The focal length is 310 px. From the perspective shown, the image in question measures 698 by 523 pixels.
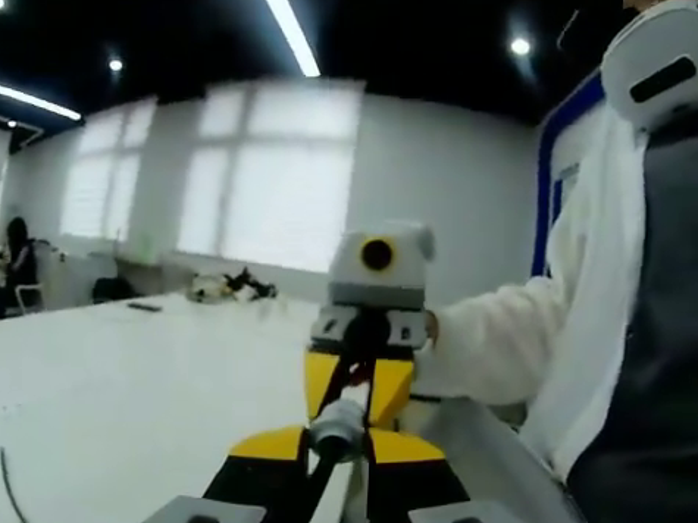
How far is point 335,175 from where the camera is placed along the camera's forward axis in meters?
2.497

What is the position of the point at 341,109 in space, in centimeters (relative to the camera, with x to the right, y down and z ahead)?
(-5.0, -133.7, 250.3)

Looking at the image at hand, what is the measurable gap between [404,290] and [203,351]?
0.824 metres

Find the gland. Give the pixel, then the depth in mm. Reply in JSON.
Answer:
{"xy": [338, 428], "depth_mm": 106}

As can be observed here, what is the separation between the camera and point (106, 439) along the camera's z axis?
33.0 centimetres

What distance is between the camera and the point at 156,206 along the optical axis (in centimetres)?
260.1

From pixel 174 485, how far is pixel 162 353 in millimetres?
545

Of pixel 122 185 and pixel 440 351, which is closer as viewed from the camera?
pixel 440 351

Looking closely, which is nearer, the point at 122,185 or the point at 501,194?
the point at 501,194

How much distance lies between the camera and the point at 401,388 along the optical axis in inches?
6.02

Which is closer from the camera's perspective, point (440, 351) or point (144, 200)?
point (440, 351)

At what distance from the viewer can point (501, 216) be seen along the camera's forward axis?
7.785ft

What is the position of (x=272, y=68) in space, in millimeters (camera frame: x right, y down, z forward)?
(-701, -1887, 2529)

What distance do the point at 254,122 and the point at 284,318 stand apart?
1.941 meters

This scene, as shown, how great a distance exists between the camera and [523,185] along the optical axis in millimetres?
2357

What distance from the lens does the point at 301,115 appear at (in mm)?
2526

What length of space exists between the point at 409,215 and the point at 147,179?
2558 millimetres

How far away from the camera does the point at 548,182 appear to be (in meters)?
2.183
